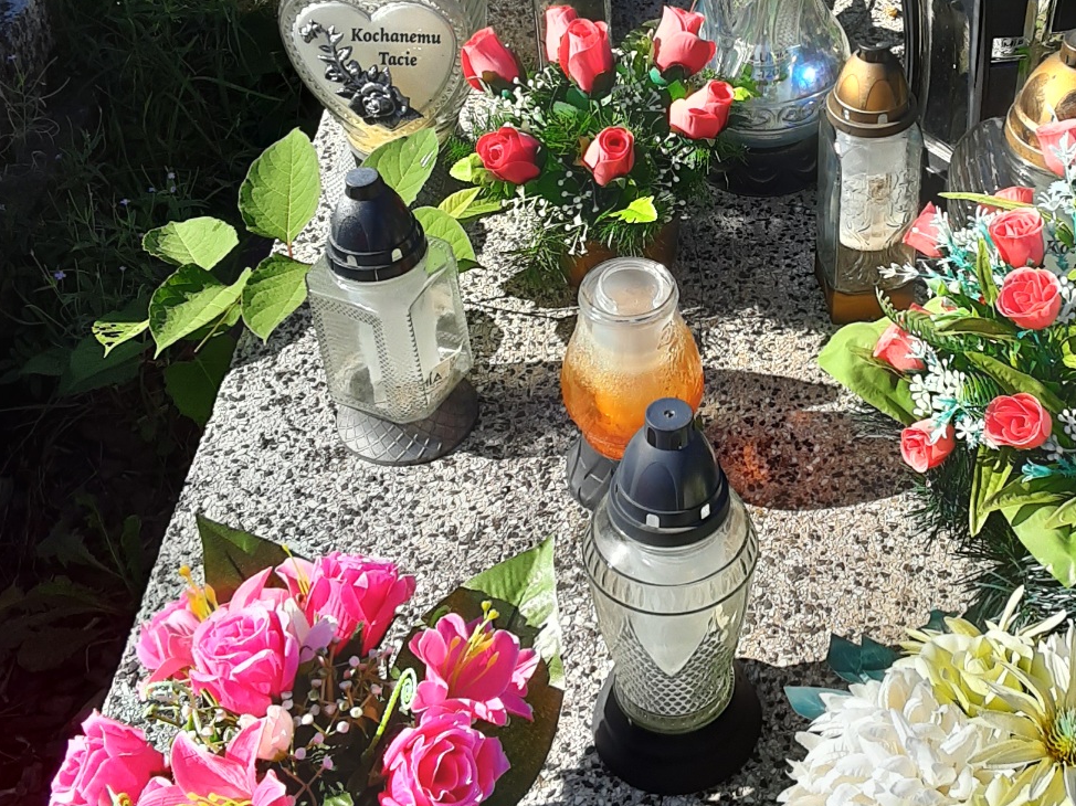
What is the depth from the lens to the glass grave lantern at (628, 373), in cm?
136.6
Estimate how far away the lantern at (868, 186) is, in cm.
150.2
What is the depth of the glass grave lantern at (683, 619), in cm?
113.5
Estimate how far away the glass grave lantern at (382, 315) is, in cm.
140.9
